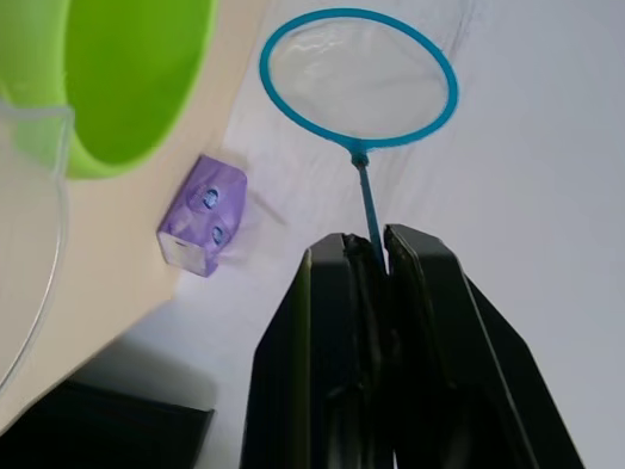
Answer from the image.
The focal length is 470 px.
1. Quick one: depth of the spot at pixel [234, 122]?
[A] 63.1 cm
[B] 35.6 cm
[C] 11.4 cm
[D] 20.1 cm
[A]
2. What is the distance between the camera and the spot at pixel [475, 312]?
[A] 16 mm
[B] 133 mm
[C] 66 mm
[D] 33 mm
[C]
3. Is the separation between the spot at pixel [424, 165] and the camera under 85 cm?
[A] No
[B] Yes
[B]
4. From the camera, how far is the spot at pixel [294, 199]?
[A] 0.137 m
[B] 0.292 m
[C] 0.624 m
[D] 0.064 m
[C]
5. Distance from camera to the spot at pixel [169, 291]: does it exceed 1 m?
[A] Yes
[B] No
[B]
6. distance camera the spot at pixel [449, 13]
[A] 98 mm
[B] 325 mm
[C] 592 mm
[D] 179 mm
[C]
